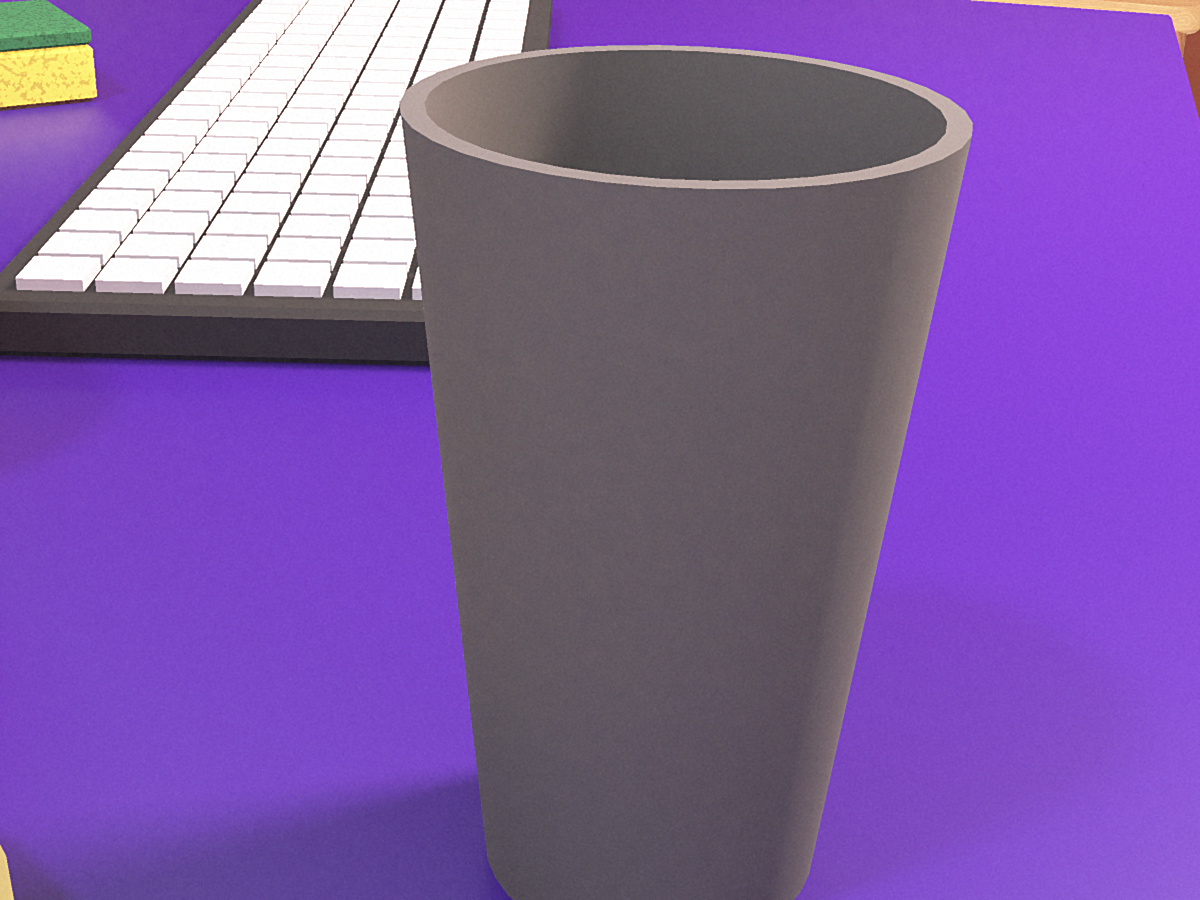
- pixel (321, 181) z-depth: 49.5 cm.
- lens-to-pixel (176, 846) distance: 25.1 cm.
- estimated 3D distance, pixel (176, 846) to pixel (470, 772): 4.6 cm.
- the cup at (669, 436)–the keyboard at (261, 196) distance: 31.2 cm.
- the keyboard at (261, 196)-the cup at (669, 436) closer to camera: The cup.
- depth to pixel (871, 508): 21.2 cm.
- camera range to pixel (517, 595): 21.3 cm.
